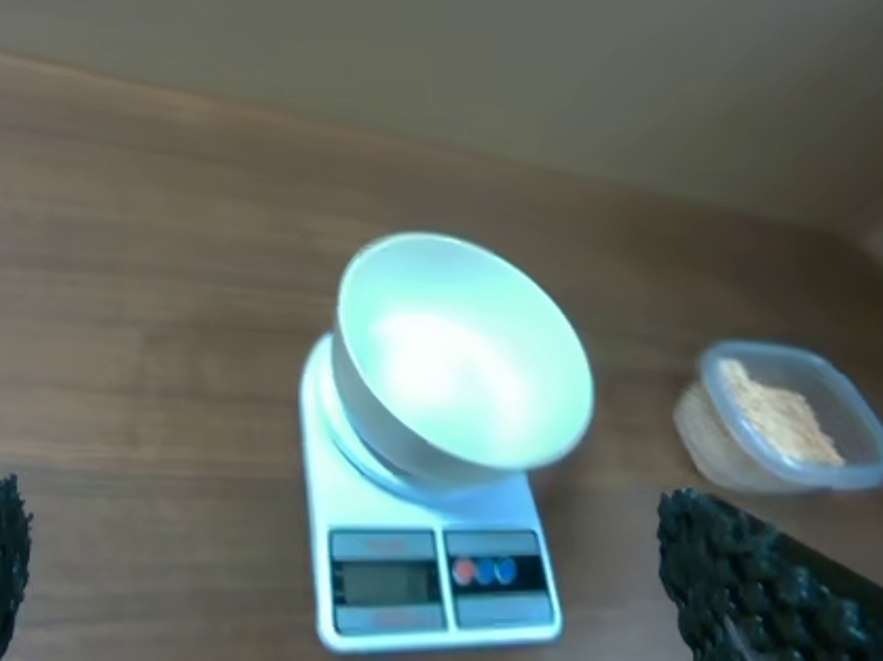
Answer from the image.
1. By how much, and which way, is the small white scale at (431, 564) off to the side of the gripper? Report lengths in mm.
Lining my fingers up with the small white scale at (431, 564) takes a sideways move of 42 millimeters to the right.
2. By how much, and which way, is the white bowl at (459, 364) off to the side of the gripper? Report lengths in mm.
Lining my fingers up with the white bowl at (459, 364) takes a sideways move of 68 millimeters to the right.
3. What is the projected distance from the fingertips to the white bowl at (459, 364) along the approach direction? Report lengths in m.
The axial distance from the jaws to the white bowl at (459, 364) is 0.33 meters.
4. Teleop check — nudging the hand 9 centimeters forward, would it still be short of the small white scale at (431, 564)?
Yes
